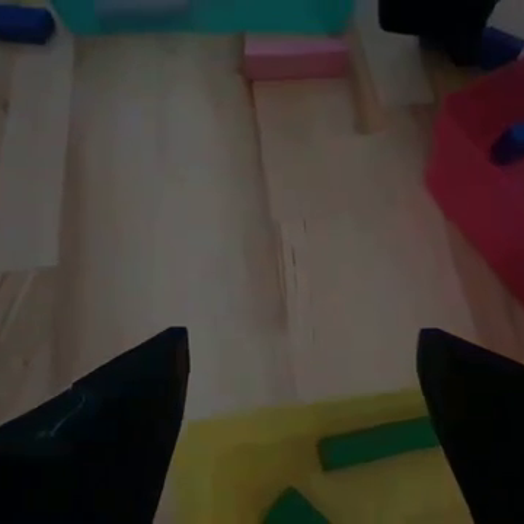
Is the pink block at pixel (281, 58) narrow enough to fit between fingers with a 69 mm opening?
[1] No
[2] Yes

2

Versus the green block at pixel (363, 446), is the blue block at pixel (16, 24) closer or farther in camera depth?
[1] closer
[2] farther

2

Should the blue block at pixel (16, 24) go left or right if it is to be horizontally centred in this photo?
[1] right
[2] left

1

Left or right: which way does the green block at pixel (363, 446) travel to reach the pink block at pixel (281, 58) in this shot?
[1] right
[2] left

2

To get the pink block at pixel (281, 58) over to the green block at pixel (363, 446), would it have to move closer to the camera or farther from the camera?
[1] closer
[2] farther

1

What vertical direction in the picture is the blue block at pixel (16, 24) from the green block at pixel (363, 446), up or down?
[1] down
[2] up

2

